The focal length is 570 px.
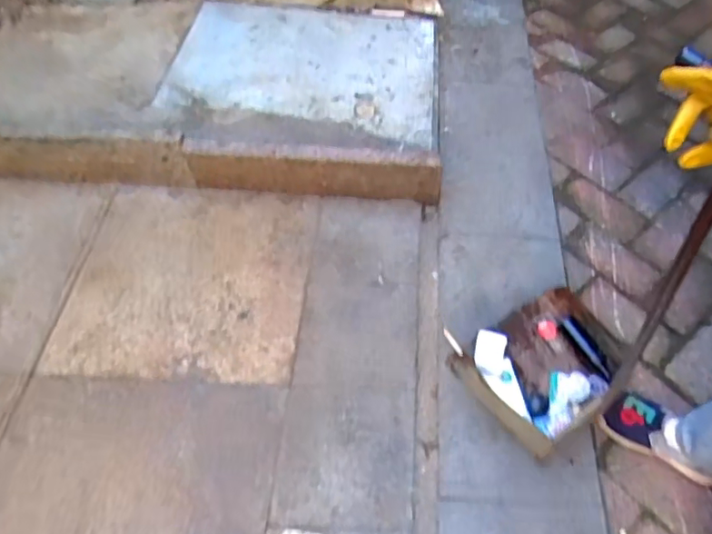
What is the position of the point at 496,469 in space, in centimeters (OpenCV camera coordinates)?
(26.4, 37.4, 106.0)

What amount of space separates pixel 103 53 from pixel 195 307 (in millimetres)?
942

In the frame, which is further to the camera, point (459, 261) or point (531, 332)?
point (459, 261)

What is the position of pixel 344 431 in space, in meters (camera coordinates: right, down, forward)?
(-0.015, 0.308, 1.112)

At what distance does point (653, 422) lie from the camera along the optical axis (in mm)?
1033

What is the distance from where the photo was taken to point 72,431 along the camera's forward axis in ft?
3.78

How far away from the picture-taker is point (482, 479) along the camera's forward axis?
3.457 ft

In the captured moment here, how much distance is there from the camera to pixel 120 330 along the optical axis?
4.193 ft

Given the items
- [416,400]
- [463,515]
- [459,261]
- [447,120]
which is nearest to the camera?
[463,515]

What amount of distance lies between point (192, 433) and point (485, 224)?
77.8cm

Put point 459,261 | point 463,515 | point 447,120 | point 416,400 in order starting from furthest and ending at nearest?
point 447,120, point 459,261, point 416,400, point 463,515

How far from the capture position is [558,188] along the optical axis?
1.44 metres

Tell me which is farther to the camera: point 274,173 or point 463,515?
point 274,173

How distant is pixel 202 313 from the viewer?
1280 millimetres

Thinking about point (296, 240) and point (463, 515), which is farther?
point (296, 240)

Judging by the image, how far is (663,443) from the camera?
1011 millimetres

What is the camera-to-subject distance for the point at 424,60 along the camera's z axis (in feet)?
5.78

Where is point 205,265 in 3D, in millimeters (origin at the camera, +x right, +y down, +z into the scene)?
(-334, -8, 1351)

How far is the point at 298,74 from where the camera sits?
1680 mm

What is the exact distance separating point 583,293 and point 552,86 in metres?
0.76

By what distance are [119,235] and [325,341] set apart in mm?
571

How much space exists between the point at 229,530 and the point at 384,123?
1039mm

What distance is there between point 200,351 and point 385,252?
0.45 m
